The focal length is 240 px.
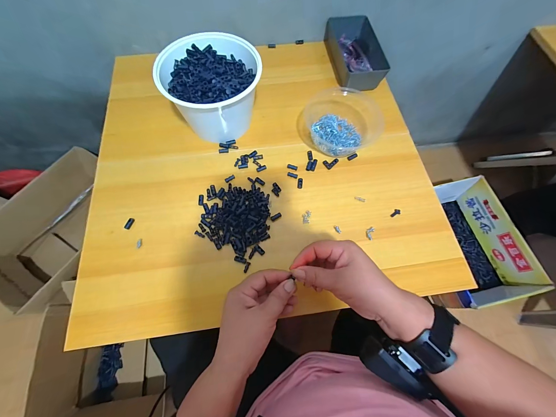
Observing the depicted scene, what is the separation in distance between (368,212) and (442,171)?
2.776 ft

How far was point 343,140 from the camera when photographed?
0.448 m

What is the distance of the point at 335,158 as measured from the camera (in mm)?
449

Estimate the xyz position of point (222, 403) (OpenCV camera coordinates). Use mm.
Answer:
(-54, 189, 233)

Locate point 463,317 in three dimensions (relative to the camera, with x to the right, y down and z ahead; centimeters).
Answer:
(62.1, 36.7, 81.0)

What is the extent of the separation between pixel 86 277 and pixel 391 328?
0.416 metres

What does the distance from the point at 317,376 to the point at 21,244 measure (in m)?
0.964

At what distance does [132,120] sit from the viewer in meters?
0.483

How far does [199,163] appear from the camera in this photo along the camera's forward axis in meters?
0.443

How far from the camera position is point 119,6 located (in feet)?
1.538

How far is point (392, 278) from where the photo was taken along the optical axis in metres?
0.365

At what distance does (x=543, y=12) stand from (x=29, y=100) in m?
1.294

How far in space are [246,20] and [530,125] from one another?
130.6 centimetres

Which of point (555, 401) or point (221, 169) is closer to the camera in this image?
point (555, 401)

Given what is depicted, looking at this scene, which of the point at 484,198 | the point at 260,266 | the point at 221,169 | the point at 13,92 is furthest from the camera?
the point at 484,198

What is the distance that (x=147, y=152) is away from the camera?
453 mm

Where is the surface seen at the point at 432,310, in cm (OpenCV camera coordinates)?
(16.1, 10.7, 25.2)

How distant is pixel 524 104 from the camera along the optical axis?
3.451 feet

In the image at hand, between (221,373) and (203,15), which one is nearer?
(221,373)

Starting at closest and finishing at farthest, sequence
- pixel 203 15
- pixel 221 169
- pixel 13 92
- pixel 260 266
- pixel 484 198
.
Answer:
1. pixel 260 266
2. pixel 221 169
3. pixel 203 15
4. pixel 13 92
5. pixel 484 198

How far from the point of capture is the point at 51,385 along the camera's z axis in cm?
55.0

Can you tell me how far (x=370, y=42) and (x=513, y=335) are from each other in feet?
3.239

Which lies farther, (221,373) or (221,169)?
(221,169)
